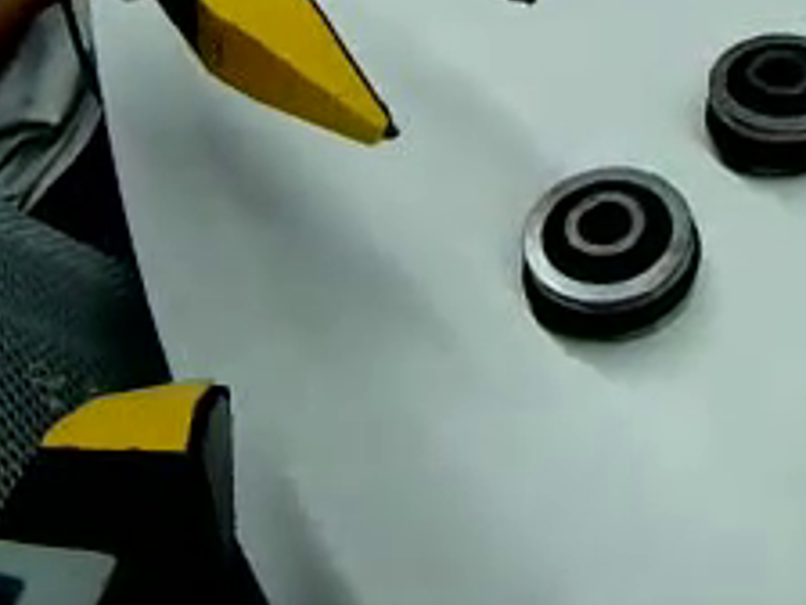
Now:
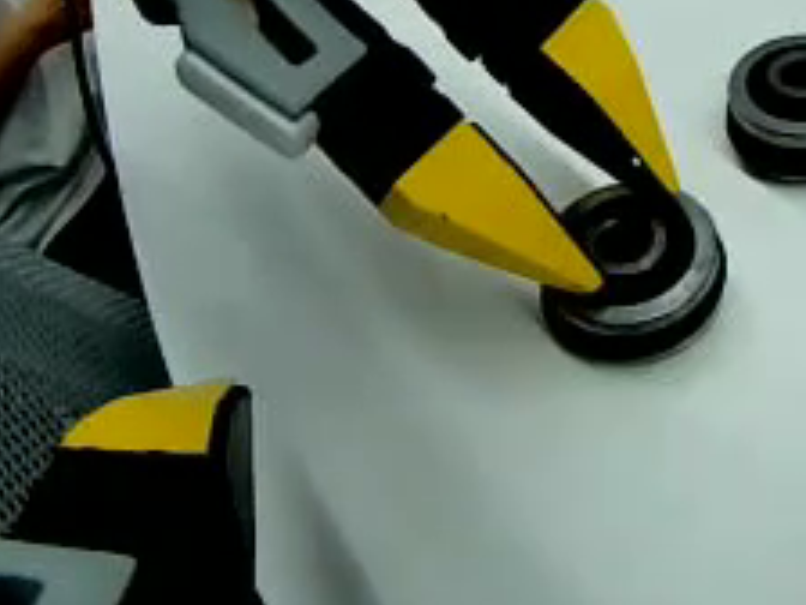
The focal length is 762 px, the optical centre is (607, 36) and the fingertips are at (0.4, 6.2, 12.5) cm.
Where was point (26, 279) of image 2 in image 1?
[21, 241]
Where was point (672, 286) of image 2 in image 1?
[648, 268]
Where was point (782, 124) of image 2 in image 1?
[759, 118]
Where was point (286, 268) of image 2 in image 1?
[273, 237]
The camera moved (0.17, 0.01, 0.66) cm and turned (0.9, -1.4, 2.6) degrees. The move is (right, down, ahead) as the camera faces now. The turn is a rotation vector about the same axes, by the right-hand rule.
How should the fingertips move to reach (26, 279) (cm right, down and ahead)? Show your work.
Match in image 1: (21, 241)
Lens distortion: too large to triangulate
Depth ≈ 16.9 cm
Right of the camera ≈ -17.2 cm
Down from the camera ≈ 7.2 cm
Offset = (right, down, depth) − fingertips = (-17.2, 7.2, 16.9) − (0.4, 6.2, 12.5) = (-17.6, 1.0, 4.4) cm
Between the fingers? no
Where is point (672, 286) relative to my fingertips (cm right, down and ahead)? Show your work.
Match in image 1: (648, 268)
Lens distortion: small
Without the rotation = (648, 268) rotated by (-0.9, 1.4, -2.6) degrees = (678, 279)
Disparity in y = 279 − 286 = -7 px, too small to triangulate
Depth ≈ 15.7 cm
Right of the camera ≈ 1.4 cm
Down from the camera ≈ 5.4 cm
Offset = (right, down, depth) − fingertips = (1.4, 5.4, 15.7) − (0.4, 6.2, 12.5) = (1.0, -0.8, 3.2) cm
Between the fingers? no
